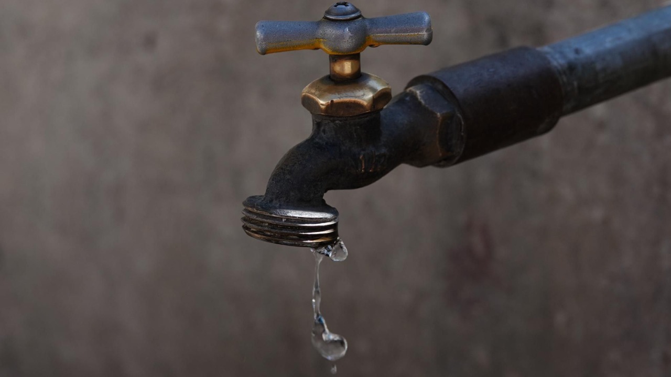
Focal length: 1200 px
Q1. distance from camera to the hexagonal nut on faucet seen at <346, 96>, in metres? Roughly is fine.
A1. Depth: 0.32 metres.

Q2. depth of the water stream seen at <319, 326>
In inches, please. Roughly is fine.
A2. It's 15 inches away.

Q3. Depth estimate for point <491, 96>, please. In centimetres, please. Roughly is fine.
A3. Its depth is about 35 centimetres.

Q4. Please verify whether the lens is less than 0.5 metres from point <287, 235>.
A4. yes

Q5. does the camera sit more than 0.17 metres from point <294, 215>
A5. yes

